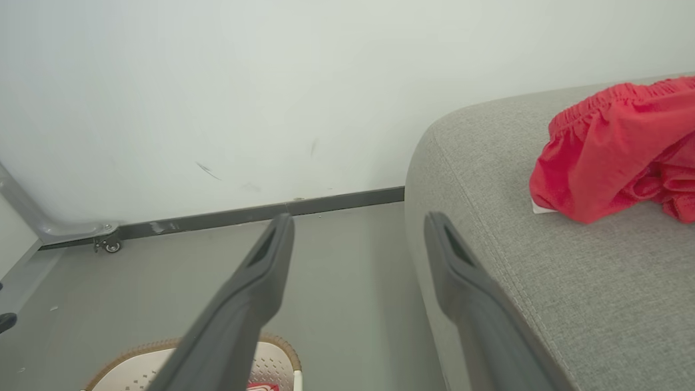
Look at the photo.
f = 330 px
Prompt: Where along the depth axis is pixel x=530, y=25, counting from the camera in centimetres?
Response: 65.1

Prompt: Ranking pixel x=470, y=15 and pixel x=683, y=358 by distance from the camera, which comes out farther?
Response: pixel x=470, y=15

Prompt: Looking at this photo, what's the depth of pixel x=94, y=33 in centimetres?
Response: 61.9

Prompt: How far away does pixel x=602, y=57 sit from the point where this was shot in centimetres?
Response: 69.3

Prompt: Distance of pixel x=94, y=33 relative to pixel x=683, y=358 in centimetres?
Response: 90.0

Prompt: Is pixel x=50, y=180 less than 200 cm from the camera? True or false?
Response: true

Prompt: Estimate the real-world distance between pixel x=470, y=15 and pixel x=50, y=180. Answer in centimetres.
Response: 104.2

